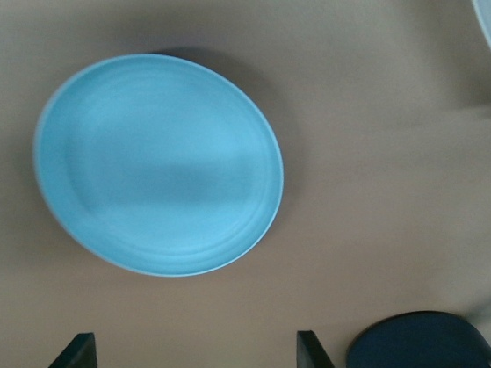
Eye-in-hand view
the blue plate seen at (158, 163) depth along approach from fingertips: 14.1 centimeters
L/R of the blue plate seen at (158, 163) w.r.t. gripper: left
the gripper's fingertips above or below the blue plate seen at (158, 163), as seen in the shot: below
